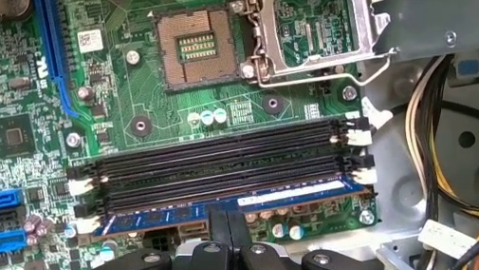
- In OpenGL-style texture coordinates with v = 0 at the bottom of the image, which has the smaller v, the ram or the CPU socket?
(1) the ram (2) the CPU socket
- (1) the ram
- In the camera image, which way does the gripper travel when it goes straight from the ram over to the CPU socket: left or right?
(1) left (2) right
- (1) left
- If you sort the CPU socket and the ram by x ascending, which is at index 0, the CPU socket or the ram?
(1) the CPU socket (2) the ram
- (1) the CPU socket
